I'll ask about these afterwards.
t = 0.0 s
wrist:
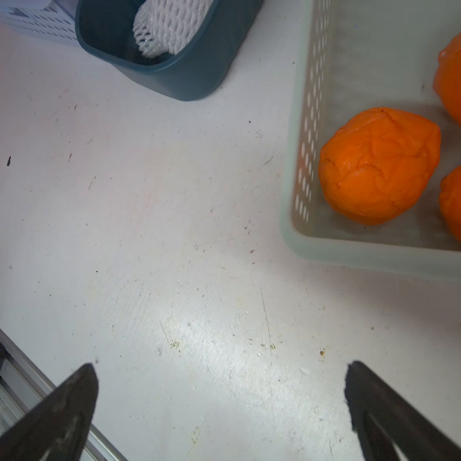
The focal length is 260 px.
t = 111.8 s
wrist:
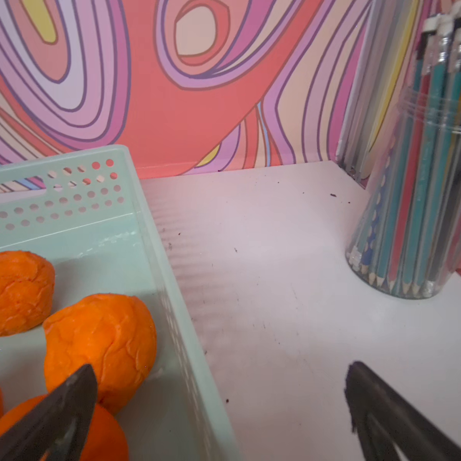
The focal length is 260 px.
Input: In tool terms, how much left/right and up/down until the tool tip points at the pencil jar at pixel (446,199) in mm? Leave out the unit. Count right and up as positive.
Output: [+148, +28]
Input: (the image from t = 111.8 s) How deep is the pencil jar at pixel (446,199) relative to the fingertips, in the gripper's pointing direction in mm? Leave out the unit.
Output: 101
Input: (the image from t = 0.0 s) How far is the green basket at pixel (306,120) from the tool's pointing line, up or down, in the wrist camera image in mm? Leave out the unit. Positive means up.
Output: +74
